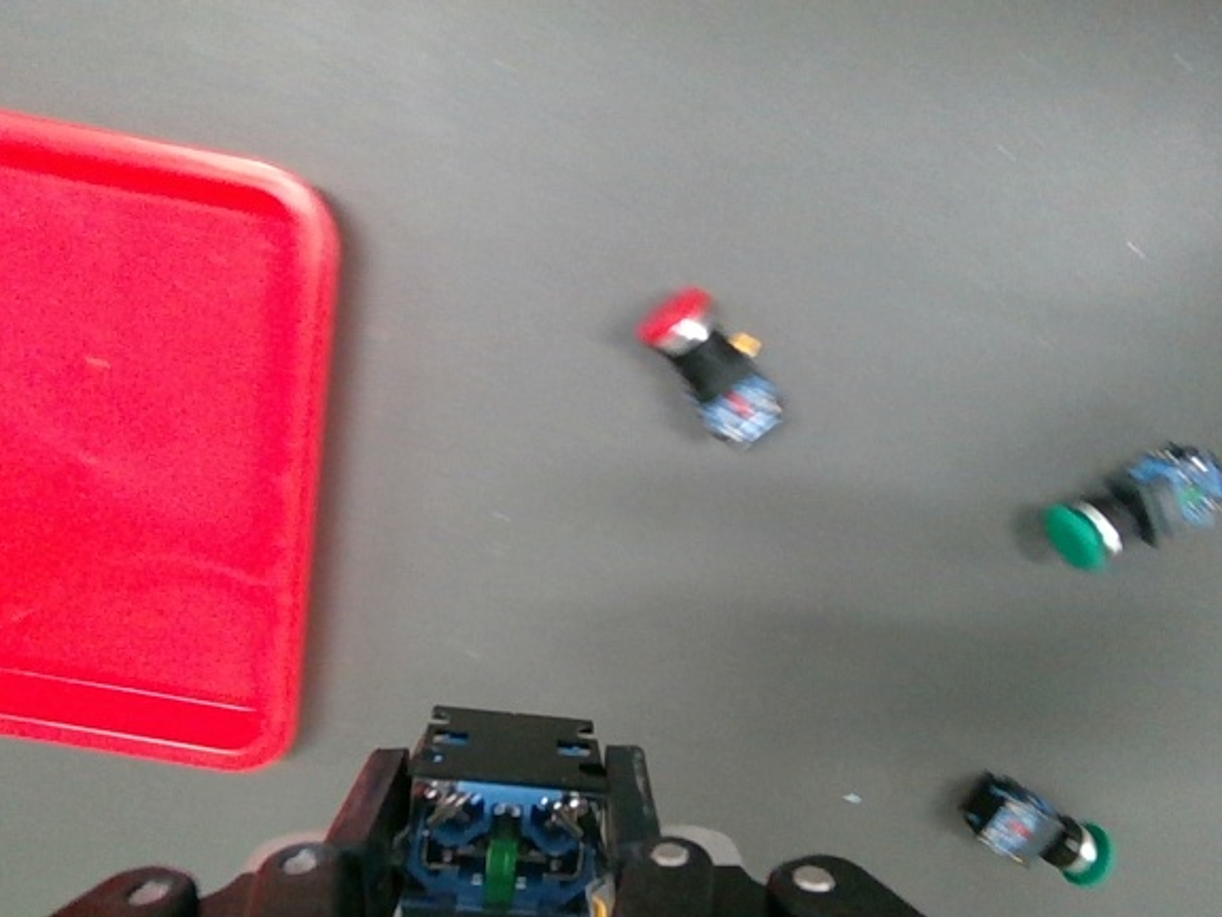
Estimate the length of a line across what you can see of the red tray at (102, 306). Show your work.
Physical size ≈ 33.1 cm
Opposite edges: (55, 742), (110, 135)
Apparent size = √((110 - 55)² + (742 - 135)²) = 609 px
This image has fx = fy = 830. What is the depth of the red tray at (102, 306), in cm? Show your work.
Depth = focal length · physical size / apparent size = 830 · 33.1 / 609 = 45.1 cm
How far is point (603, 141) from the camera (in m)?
0.391
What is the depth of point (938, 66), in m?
0.379
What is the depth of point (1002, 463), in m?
0.436
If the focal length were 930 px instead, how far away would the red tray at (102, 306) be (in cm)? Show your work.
Depth = focal length · physical size / apparent size = 930 · 33.1 / 609 = 50.5 cm
